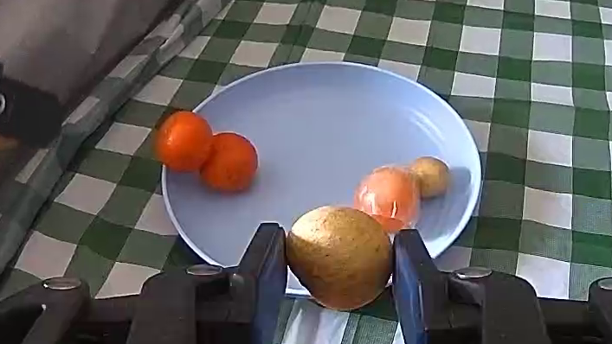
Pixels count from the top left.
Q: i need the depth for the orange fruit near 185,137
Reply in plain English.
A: That's 38.0 cm.
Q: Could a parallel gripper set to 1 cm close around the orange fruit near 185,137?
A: No
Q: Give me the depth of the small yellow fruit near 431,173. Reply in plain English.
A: The depth is 39.3 cm.
